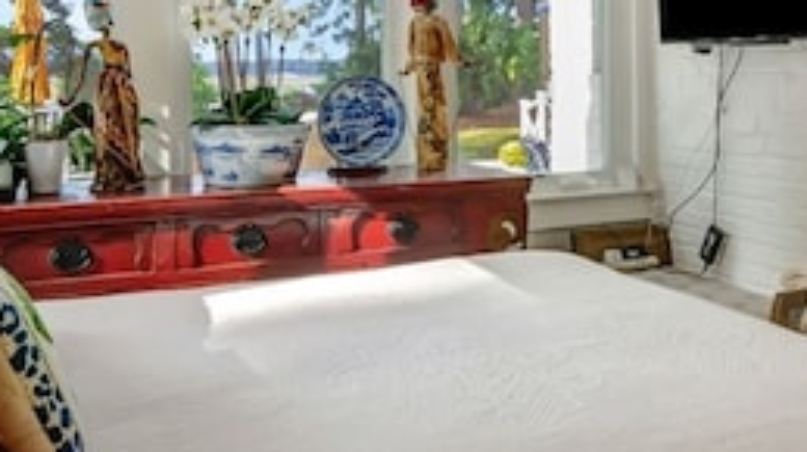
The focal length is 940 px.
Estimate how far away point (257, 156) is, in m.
2.617
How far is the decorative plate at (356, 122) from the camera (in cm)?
287.3
